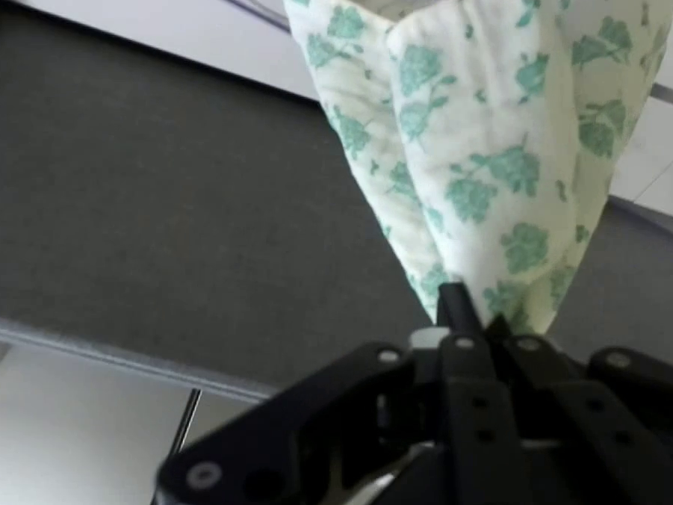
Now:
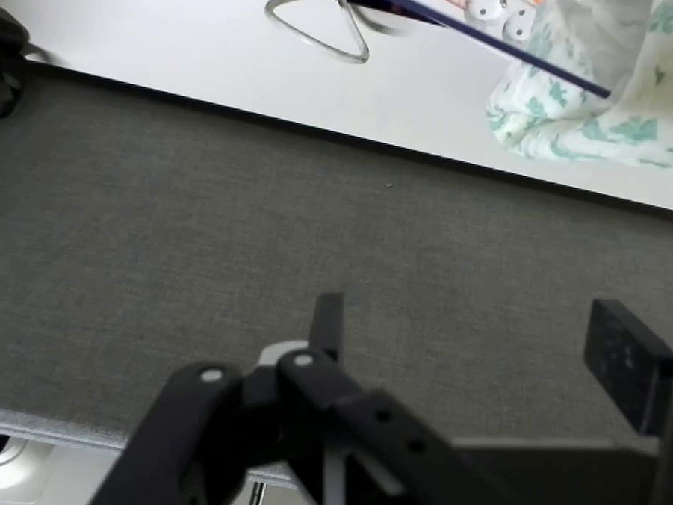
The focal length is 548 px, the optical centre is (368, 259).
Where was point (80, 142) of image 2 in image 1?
[37, 77]
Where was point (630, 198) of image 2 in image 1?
hidden
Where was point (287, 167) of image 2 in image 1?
[232, 117]
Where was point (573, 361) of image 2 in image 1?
hidden
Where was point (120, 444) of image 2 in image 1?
[58, 343]
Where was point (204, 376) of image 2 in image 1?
on the gripper
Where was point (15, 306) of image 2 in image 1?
out of view
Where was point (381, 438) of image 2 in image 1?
on the gripper
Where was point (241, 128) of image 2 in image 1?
[192, 77]
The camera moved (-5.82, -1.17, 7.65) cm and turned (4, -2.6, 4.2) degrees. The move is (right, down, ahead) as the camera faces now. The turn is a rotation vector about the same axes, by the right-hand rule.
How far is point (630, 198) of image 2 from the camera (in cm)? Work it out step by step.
In image 1: hidden, so can't triangulate
Depth by eye ≈ 70.6 cm
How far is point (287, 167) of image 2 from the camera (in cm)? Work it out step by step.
In image 1: (232, 117)
Lens distortion: small
Without the rotation = (232, 117) rotated by (-4, 2.6, -4.2) degrees = (252, 168)
Disparity in x = 252 - 287 = -35 px
Pixels from centre = 252 - 368 = -116 px
Depth = (focal length · move right - pixels from centre · move ahead) / disparity = (548 · (-5.82) - (-116) · 7.65) / (-35) = (-3189.36 - (-887.4)) / (-35) = -2301.96 / (-35) = 65.8 cm
